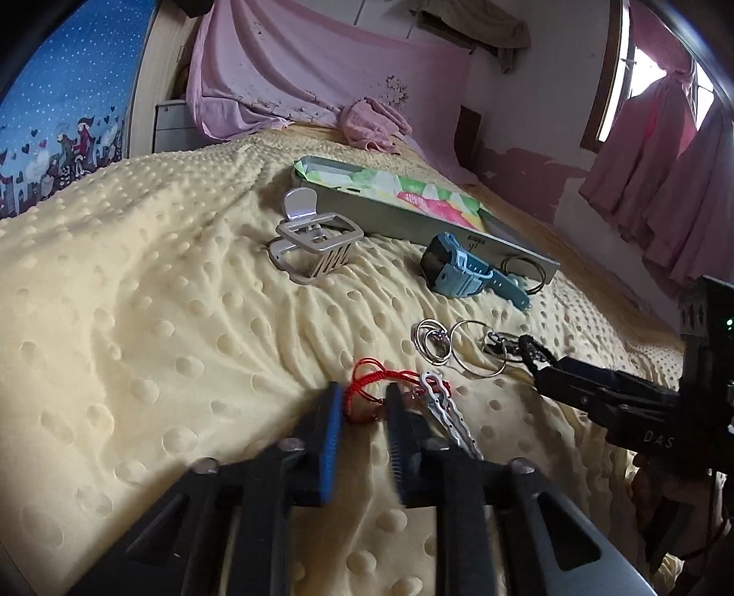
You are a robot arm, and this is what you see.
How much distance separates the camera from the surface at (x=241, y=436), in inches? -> It's about 3.5in away.
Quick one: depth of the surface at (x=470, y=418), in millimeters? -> About 132mm.
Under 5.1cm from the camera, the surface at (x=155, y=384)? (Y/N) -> N
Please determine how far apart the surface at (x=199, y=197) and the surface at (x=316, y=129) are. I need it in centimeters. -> They're about 116.2cm apart.
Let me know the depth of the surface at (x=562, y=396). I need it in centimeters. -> The depth is 13.9cm.
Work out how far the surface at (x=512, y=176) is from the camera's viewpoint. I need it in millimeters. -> 1349mm.
